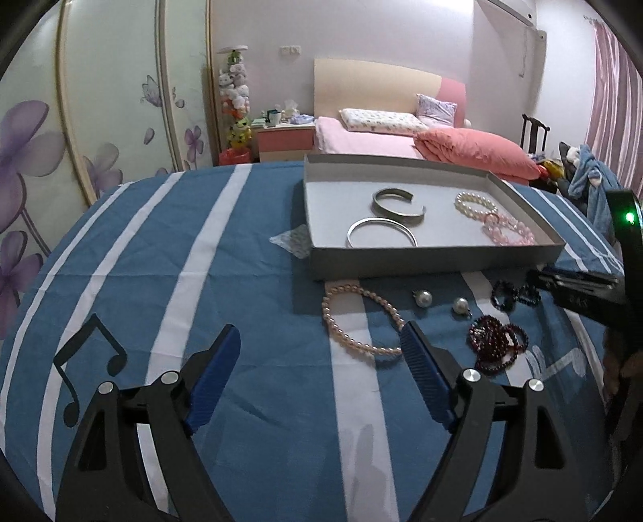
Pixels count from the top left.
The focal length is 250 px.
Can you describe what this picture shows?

A gripper reaches over a blue and white striped cloth with bracelets and small round pieces on it, next to a shallow grey tray holding more bracelets, with a pink-bedded bedroom behind.

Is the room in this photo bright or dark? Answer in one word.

Bright

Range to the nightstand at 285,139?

Around 172.4 cm

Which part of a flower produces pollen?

Pollen is produced in the anther, which is part of the stamen.

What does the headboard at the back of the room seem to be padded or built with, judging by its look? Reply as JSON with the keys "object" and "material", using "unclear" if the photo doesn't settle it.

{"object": "headboard", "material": "unclear"}

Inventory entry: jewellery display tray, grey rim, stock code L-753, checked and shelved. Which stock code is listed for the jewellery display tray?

The stock code listed for the tray is L-753.

